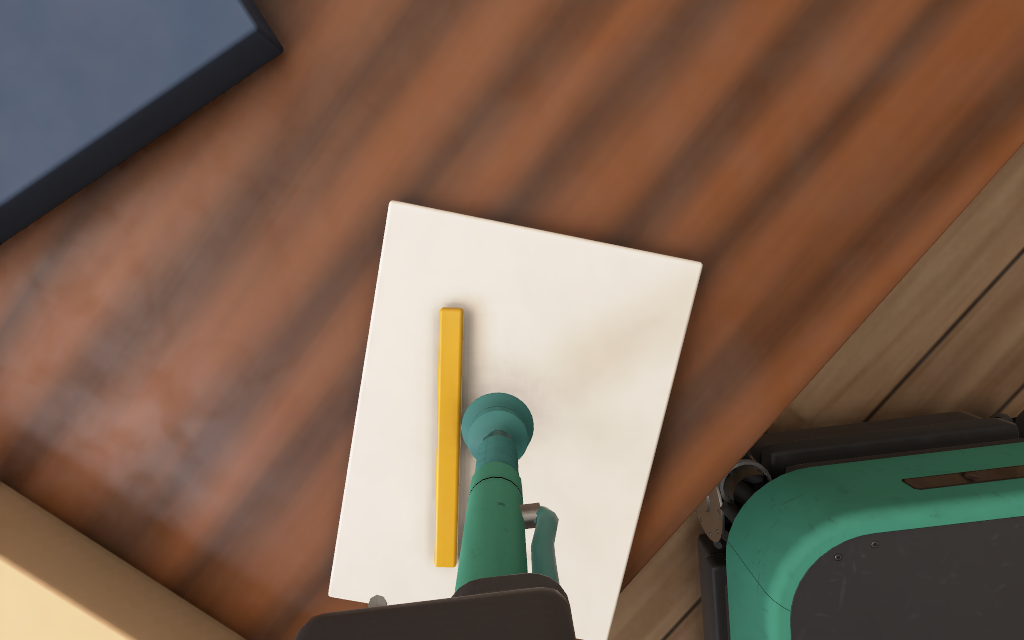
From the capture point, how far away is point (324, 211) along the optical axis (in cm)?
25.6

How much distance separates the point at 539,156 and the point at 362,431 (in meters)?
0.169

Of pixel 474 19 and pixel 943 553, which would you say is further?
pixel 943 553

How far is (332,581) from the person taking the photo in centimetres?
27.5

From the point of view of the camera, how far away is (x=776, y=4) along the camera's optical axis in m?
0.243

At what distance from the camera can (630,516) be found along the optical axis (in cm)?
27.0

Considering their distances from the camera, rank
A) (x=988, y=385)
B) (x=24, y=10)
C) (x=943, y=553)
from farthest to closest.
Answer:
(x=988, y=385)
(x=943, y=553)
(x=24, y=10)

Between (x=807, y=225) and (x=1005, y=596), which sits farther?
(x=1005, y=596)

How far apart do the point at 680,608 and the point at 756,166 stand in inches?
31.13

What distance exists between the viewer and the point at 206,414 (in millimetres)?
272

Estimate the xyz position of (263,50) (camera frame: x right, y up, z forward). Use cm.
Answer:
(-11.6, 12.6, 23.3)

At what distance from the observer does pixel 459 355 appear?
24.8 cm

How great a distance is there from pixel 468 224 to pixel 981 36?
0.885ft

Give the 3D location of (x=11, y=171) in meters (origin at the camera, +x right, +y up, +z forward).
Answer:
(-0.225, 0.067, 0.224)

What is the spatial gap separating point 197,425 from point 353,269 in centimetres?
12.3

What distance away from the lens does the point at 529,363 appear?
257 mm

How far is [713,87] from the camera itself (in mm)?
248

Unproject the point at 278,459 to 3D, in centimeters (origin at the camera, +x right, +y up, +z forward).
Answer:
(-12.9, -7.7, 27.6)

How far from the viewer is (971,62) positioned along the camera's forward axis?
0.812ft

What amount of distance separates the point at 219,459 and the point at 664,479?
0.814 ft

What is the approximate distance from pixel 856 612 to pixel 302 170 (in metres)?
0.656

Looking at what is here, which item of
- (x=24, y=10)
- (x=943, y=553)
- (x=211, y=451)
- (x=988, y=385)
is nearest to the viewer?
(x=24, y=10)

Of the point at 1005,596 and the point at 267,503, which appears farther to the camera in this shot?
the point at 1005,596
